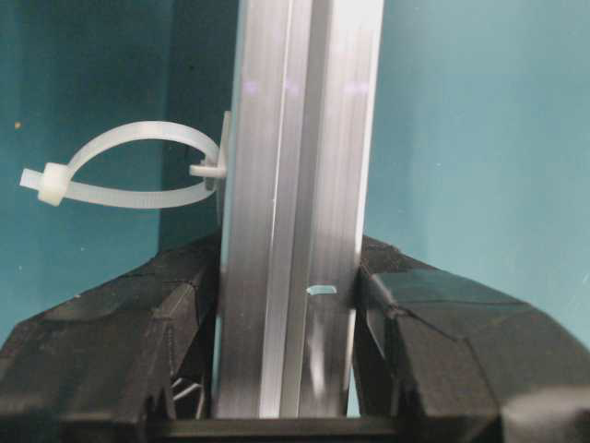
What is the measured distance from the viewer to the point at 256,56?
10.8cm

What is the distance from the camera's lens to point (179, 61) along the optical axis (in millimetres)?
171

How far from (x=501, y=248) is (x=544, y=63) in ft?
0.191

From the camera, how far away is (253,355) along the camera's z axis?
114 mm

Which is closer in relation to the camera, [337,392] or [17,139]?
[337,392]

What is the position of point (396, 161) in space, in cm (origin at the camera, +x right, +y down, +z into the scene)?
(3.5, -1.7, 18.0)

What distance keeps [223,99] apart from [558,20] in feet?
0.338

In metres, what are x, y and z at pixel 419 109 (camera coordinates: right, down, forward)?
(0.041, -0.033, 0.178)

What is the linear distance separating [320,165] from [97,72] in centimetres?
9.2

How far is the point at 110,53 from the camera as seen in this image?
17.0 cm

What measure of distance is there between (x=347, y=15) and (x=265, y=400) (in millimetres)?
75

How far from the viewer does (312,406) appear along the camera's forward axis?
0.116m

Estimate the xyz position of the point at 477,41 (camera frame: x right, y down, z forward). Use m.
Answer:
(0.058, -0.053, 0.175)

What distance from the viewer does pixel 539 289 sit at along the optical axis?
7.42 inches

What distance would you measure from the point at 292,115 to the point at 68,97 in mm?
91

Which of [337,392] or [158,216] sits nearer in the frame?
[337,392]

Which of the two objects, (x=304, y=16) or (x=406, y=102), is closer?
(x=304, y=16)

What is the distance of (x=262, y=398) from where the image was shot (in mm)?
115

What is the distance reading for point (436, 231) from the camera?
18.4 centimetres

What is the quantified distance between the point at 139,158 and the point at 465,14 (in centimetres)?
10.6

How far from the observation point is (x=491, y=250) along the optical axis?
186 millimetres
